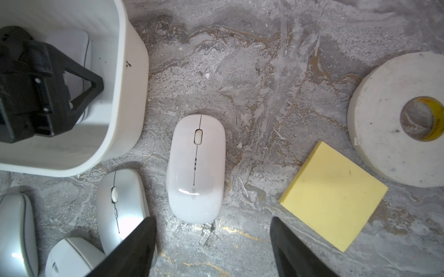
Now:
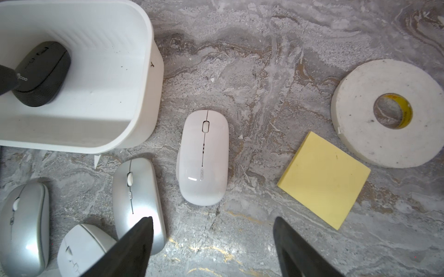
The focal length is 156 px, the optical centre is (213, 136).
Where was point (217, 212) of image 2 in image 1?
[212, 228]
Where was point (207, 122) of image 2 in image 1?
[200, 130]
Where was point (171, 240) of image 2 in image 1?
[163, 255]
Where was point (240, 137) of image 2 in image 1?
[239, 146]
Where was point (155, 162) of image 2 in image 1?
[143, 173]
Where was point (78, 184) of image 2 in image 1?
[61, 194]
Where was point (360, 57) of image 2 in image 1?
[390, 47]
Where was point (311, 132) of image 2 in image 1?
[322, 142]
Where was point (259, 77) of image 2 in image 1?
[263, 73]
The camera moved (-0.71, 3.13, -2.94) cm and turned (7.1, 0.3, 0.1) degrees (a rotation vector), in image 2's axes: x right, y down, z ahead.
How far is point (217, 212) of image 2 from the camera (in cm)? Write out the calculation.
In image 1: (212, 228)
Lens distortion: small, but non-square pixels can throw off triangulation
Depth ≈ 19.6 cm
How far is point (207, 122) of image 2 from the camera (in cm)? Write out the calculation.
In image 1: (200, 130)
Lens distortion: small
With the camera's turn undone = (200, 130) rotated by (-7.1, -0.3, -0.1) degrees = (199, 149)
Parallax in y = 149 - 122 = 27 px
Pixels from centre = 149 - 136 = 13 px
Depth = (focal length * move down - pixels from centre * move ahead) / parallax = (156 * 3.13 - 13 * (-2.94)) / 27 = (488.28 - (-38.22)) / 27 = 526.5 / 27 = 19.5 cm
